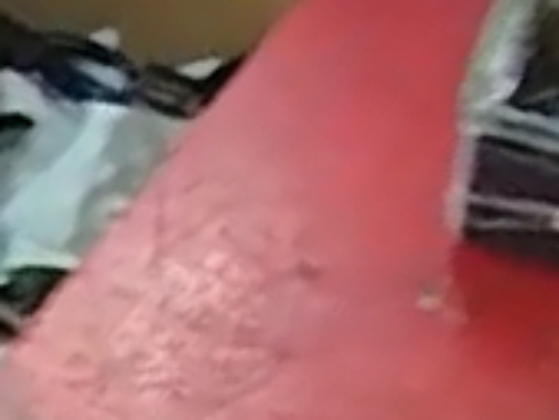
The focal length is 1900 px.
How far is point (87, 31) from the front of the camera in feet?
4.39

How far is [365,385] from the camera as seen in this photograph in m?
0.77

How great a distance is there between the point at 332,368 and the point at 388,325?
3.6cm

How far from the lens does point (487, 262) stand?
2.723 feet

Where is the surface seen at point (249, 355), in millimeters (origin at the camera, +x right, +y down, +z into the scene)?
(-12, 60, 781)

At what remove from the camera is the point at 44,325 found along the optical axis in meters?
0.78

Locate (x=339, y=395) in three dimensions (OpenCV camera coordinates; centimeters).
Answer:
(2.4, 7.5, 76.6)

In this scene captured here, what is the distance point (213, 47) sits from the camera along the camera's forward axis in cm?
130.7

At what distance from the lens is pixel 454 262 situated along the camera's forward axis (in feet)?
2.73

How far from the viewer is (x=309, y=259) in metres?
0.83

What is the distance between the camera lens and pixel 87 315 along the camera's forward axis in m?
0.79

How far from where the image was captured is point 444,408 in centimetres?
76.1

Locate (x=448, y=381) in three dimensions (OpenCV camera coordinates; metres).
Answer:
(0.069, 0.071, 0.777)
